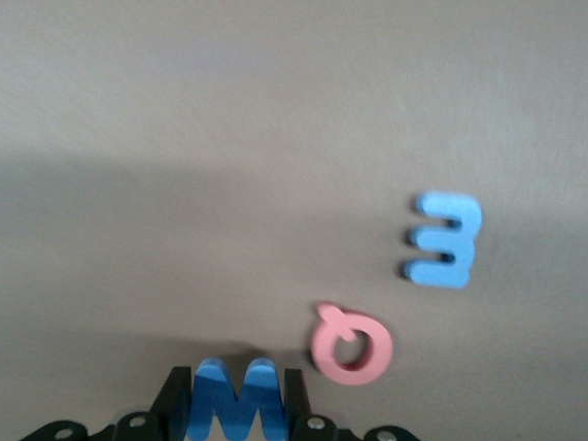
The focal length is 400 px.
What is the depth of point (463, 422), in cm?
18.0
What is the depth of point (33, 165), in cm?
16.1
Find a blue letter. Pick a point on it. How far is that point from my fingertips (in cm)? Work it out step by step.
Where the fingertips would meet: pixel (236, 402), depth ≈ 16.4 cm
Blue letter: pixel (451, 241), depth ≈ 15.8 cm
Ahead = object depth − fingertip depth = 15.8 − 16.4 = -0.6 cm
Right of the fingertips ≈ 8.6 cm
Down from the fingertips ≈ -6.6 cm
Distance = √(ahead² + right² + down²) = √((-0.6)² + 8.6² + (-6.6)²) = 10.9 cm
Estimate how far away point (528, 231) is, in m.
0.163
